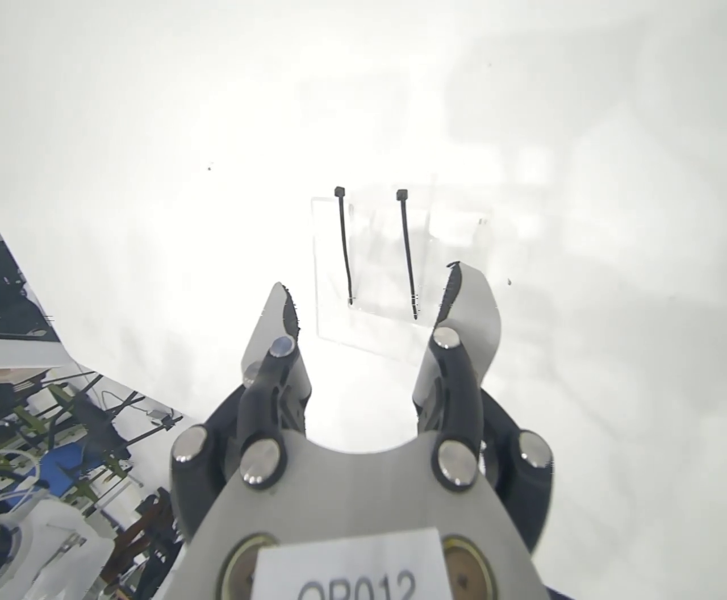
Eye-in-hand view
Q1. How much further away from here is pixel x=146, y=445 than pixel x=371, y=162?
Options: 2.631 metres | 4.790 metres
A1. 2.631 metres

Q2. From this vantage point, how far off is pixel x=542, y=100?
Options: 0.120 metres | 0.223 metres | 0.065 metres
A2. 0.120 metres

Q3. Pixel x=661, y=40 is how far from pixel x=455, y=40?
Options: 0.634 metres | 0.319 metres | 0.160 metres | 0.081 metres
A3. 0.081 metres

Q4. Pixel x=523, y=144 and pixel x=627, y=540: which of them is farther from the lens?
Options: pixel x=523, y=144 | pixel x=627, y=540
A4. pixel x=627, y=540

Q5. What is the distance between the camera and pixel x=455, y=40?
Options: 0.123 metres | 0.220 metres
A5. 0.123 metres

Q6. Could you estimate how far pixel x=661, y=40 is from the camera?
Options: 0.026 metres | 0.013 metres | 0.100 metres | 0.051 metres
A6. 0.100 metres

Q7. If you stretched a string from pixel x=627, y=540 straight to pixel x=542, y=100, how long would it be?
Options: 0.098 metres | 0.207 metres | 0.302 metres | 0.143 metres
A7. 0.302 metres

